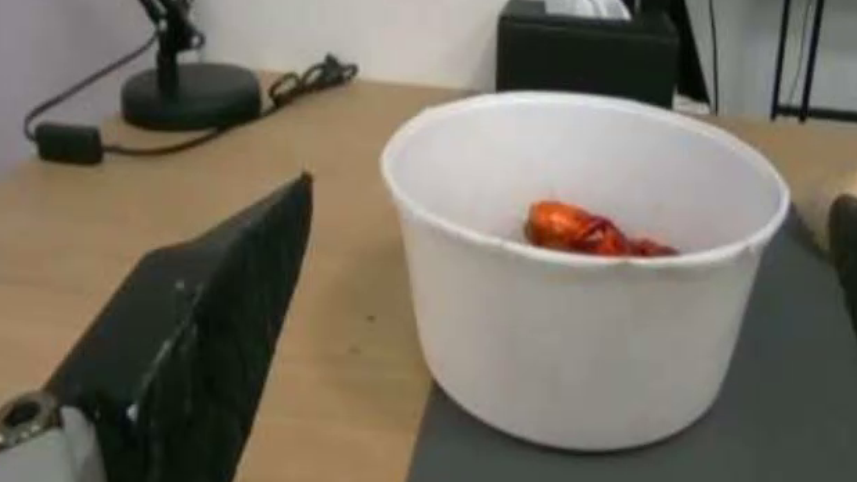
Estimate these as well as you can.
Hey, how wide's the white bowl? Don't use digits. one hundred seventy-eight millimetres
What is the distance between the camera and the white bowl? Don't use digits. three hundred thirteen millimetres
